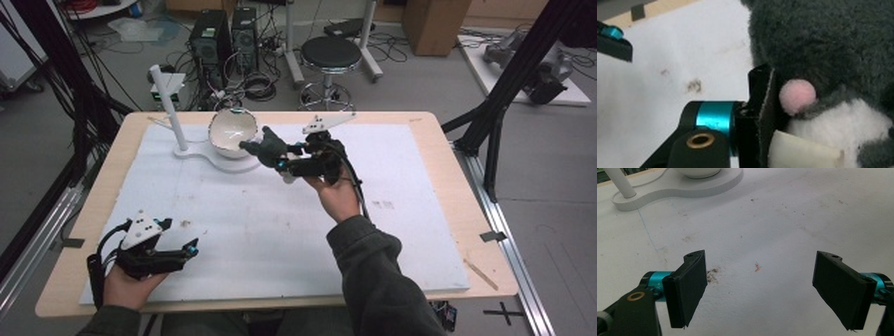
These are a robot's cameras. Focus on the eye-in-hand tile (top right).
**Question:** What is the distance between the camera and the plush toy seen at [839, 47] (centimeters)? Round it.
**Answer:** Relative to the camera, the plush toy seen at [839, 47] sits at a depth of 8 centimeters.

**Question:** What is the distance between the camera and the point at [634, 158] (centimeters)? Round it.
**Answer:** The z-distance from the camera to the point at [634, 158] is 33 centimeters.

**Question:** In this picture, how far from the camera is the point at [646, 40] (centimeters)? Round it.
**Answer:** From the lens, the point at [646, 40] is about 46 centimeters away.

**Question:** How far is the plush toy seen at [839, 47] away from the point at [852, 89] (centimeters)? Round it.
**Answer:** The distance of the plush toy seen at [839, 47] from the point at [852, 89] is about 1 centimeter.

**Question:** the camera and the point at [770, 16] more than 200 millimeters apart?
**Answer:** Nope.

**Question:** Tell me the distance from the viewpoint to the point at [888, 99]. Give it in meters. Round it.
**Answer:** The distance between the lens and the point at [888, 99] is 0.08 meters.

